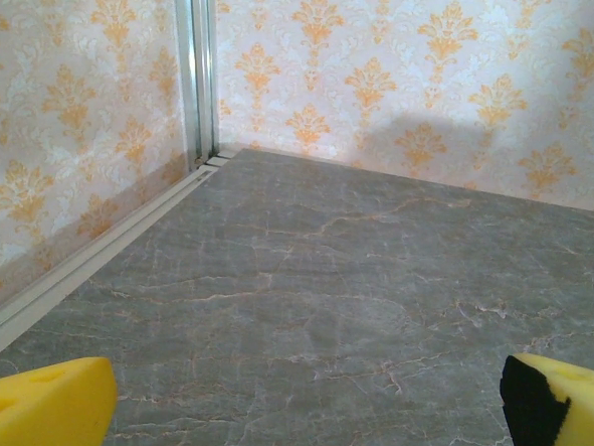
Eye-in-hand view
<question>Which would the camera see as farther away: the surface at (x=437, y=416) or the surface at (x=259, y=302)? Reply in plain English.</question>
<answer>the surface at (x=259, y=302)</answer>
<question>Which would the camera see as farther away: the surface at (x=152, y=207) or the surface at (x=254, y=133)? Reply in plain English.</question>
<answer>the surface at (x=254, y=133)</answer>
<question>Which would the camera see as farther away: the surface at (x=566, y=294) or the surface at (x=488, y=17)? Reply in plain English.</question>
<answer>the surface at (x=488, y=17)</answer>
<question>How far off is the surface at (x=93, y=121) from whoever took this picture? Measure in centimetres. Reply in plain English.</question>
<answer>Somewhere near 38.3cm.</answer>
